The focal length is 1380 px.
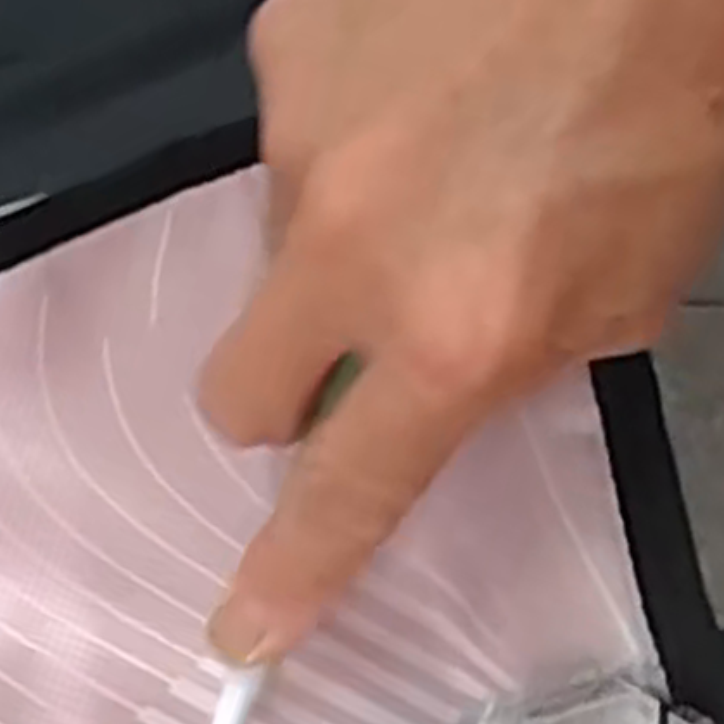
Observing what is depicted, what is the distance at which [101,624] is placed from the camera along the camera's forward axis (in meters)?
0.267

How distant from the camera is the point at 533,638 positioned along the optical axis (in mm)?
275

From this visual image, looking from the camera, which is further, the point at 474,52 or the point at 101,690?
the point at 101,690

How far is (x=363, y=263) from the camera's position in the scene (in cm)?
20.8

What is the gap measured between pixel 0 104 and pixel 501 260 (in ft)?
0.786

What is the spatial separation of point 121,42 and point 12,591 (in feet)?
0.675

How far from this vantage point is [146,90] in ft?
1.355

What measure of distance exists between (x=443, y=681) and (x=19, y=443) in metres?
0.099

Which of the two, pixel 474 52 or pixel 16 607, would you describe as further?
pixel 16 607

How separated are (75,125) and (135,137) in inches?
0.72

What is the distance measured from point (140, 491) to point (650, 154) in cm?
12.2

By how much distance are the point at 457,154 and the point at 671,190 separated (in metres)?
0.032

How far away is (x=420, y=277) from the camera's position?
204mm

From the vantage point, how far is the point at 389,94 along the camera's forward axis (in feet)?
0.690

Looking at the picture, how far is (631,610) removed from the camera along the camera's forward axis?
25.7 cm

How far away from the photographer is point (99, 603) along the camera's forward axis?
268 mm

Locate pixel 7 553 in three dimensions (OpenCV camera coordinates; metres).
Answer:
(-0.070, 0.038, 0.266)

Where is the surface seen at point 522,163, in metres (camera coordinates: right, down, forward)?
(0.023, -0.028, 0.203)

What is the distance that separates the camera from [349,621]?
0.282 meters

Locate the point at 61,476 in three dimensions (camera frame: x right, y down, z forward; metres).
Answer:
(-0.060, 0.023, 0.270)
